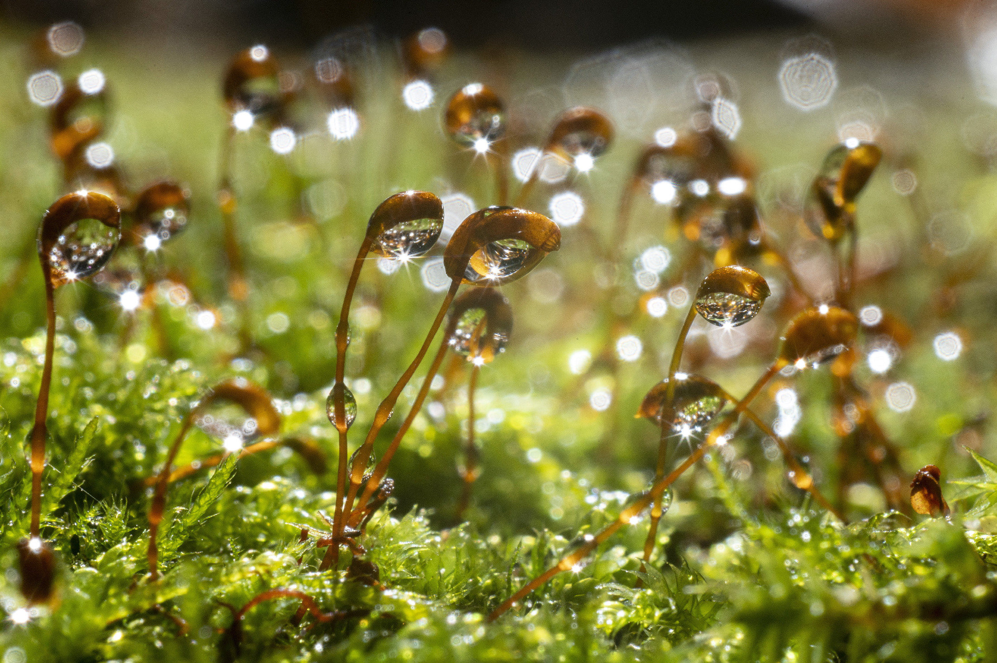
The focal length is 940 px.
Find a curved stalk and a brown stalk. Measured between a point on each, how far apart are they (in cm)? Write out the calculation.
Curved stalk: at (340, 376), depth ≈ 4.4 cm
Brown stalk: at (46, 245), depth ≈ 4.2 cm
Offset in the image plane ≈ 1.4 cm
Depth offset = 4.4 - 4.2 = 0.2 cm
Distance = sqrt(offset in the image plane^2 + depth offset^2) = sqrt(1.4^2 + 0.2^2) = 1.4 cm
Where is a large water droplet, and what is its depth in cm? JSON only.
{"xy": [684, 404], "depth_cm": 4.6}
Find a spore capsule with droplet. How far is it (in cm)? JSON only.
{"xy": [731, 295], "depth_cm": 4.2}
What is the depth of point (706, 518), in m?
0.058
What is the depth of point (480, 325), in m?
0.048
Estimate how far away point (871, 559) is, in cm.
4.3
